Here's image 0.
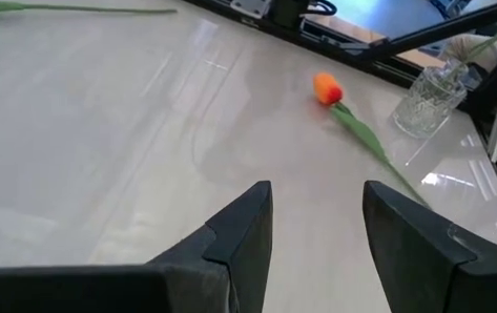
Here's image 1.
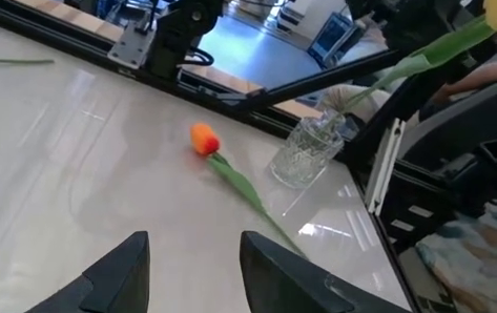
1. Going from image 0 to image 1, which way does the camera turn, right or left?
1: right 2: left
1
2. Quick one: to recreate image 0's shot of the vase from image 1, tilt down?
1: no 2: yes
2
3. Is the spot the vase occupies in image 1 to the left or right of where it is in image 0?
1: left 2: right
1
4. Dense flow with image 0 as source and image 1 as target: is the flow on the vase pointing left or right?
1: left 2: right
1
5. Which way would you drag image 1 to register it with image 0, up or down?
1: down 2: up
2
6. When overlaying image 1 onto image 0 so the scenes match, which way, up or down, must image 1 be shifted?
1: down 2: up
2
